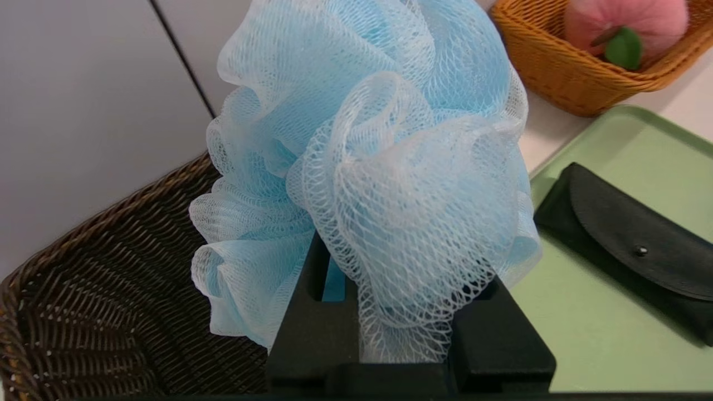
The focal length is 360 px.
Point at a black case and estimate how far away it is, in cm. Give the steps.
Pixel: (654, 257)
Edge pixels: (621, 282), (665, 218)
Apparent span = sqrt((665 - 621)^2 + (282 - 218)^2) = 78 px
True span ≈ 6.6 cm
Depth = focal length * true span / apparent span = 360 * 6.6 / 78 = 30.5 cm
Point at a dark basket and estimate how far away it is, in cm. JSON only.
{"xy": [105, 309], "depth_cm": 28.5}
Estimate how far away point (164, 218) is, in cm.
28.5
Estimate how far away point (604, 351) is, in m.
0.291
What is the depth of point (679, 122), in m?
0.417
